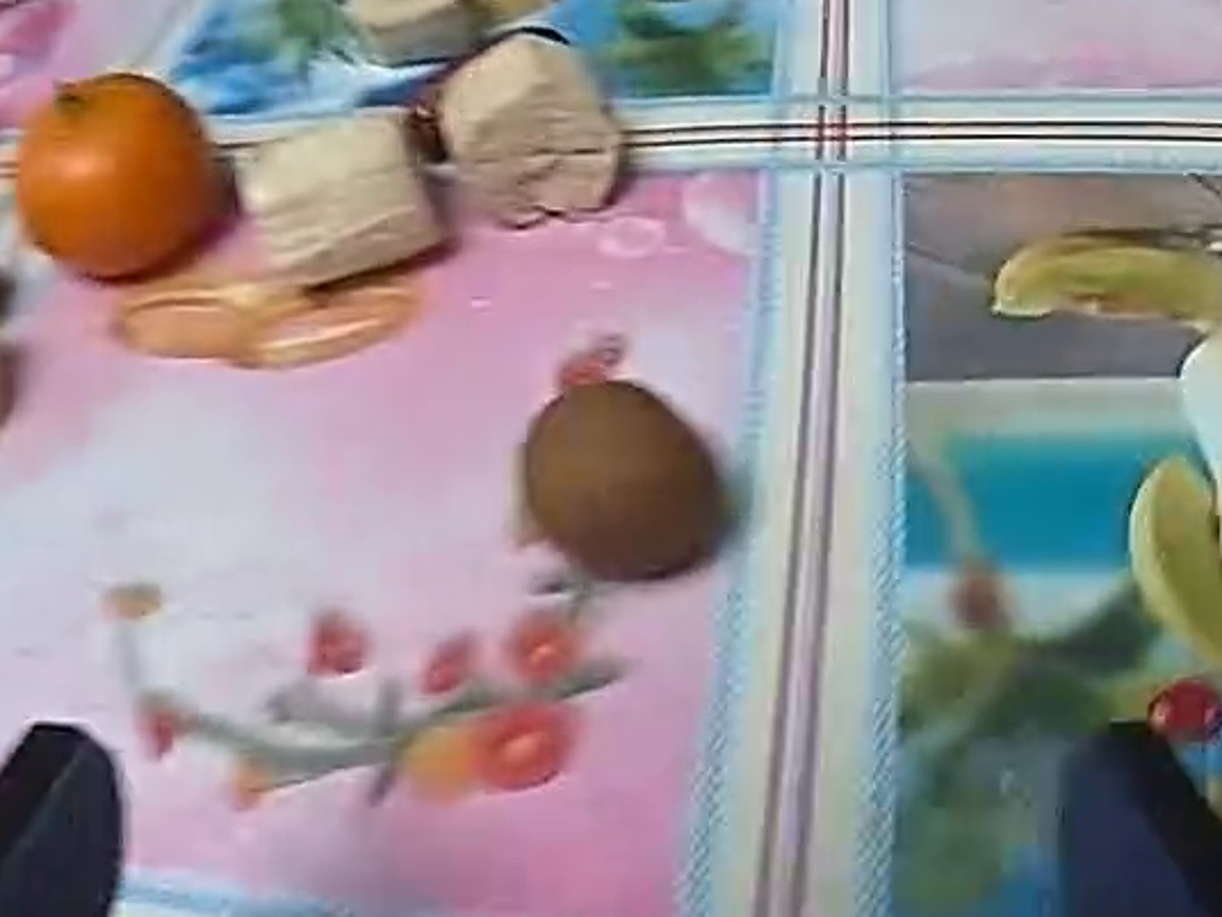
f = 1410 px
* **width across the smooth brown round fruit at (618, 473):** 2.6 cm
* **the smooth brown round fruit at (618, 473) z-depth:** 16.5 cm
